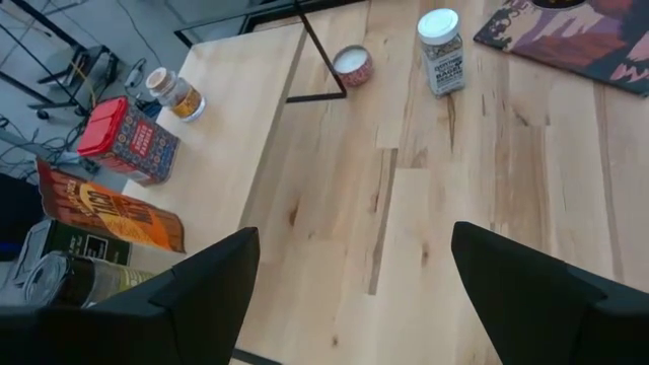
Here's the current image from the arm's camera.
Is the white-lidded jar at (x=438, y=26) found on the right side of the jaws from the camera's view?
Yes
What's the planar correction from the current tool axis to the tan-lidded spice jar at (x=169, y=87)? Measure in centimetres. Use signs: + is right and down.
(-19.2, -3.3)
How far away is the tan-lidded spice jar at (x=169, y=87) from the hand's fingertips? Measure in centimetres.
35.1
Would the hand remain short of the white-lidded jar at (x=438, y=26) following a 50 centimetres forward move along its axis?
No
